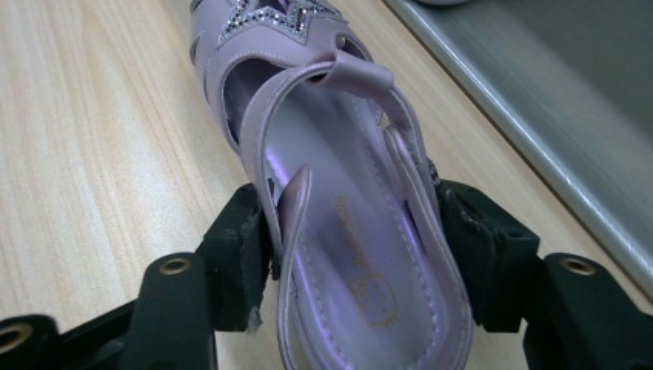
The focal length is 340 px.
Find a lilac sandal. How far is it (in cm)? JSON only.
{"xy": [291, 56], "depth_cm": 9.2}
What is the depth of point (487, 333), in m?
0.121
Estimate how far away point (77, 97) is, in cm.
15.2
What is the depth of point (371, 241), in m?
0.094
